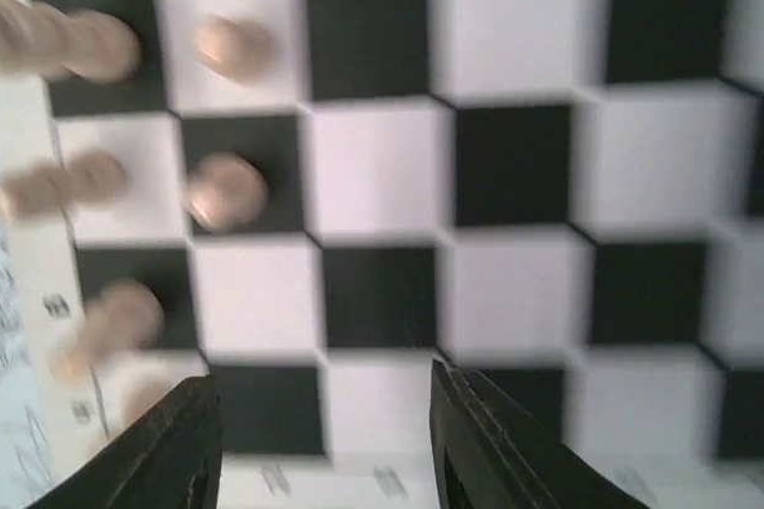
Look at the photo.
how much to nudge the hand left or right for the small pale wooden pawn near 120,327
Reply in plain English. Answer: 5.9 centimeters to the left, roughly.
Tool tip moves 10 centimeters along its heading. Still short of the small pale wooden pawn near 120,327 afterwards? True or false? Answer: false
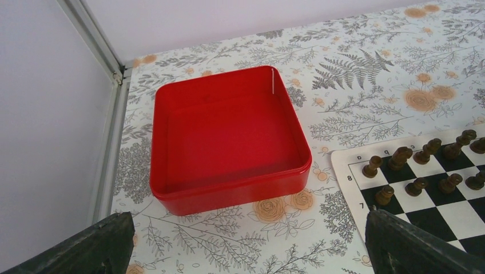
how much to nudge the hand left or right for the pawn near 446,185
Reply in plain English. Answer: 23.1 centimeters to the right, roughly.
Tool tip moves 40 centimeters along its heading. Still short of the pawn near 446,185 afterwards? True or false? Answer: false
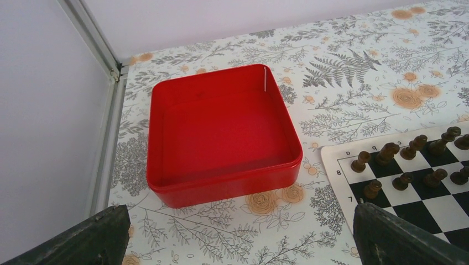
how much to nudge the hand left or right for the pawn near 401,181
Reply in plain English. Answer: 19.7 centimeters to the right, roughly.
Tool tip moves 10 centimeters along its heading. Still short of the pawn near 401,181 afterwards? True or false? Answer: true
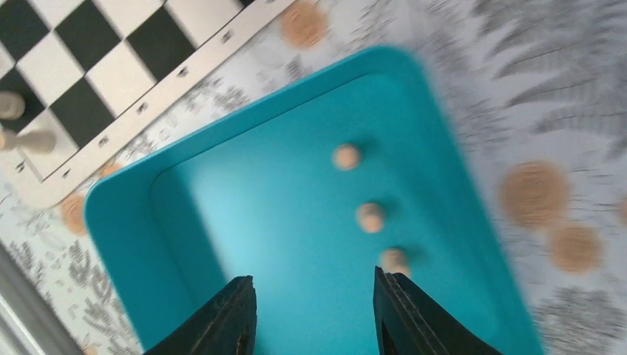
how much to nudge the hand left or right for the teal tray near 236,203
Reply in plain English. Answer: 5.7 centimeters to the left, roughly.
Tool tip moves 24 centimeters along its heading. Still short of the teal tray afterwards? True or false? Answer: false
